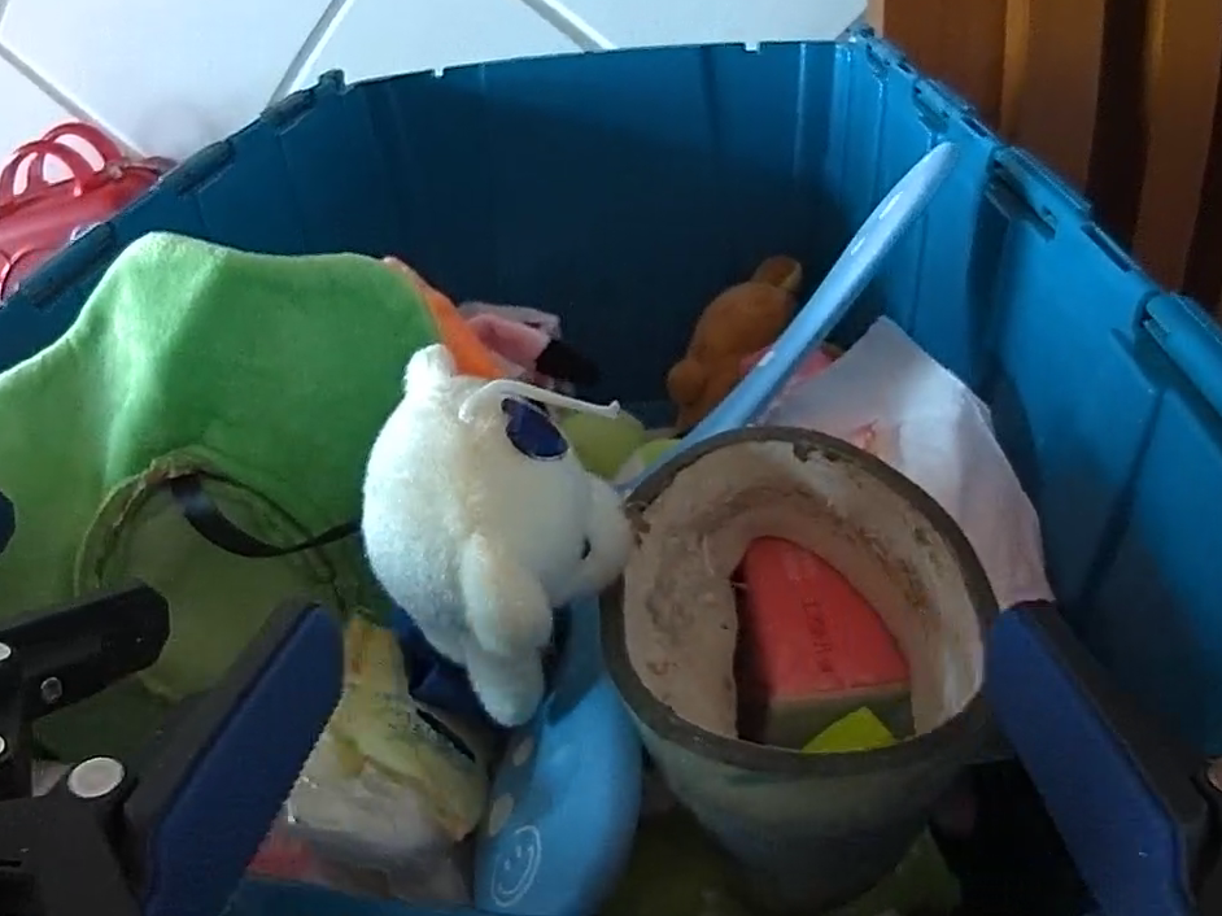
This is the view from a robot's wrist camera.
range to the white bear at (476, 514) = 5.1 in
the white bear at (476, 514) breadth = 1.9 in
